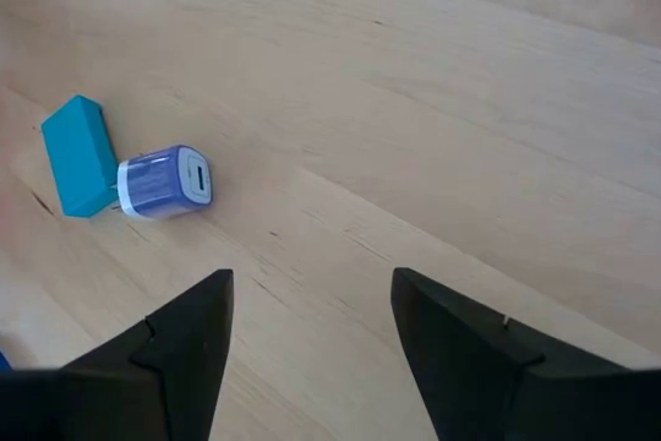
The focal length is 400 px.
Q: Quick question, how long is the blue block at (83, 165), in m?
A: In the real world, the longest dimension of the blue block at (83, 165) is about 0.067 m.
